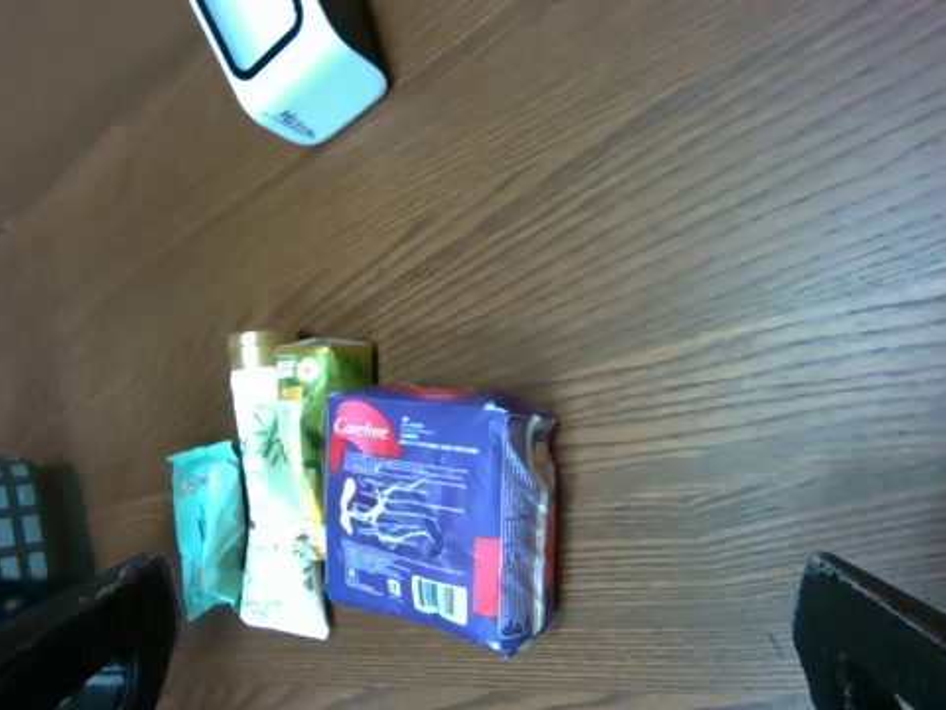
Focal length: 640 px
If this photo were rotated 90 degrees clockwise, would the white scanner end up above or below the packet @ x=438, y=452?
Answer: above
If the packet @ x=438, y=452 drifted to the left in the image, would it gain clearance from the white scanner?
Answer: no
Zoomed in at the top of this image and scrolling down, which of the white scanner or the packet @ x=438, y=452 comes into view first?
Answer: the white scanner
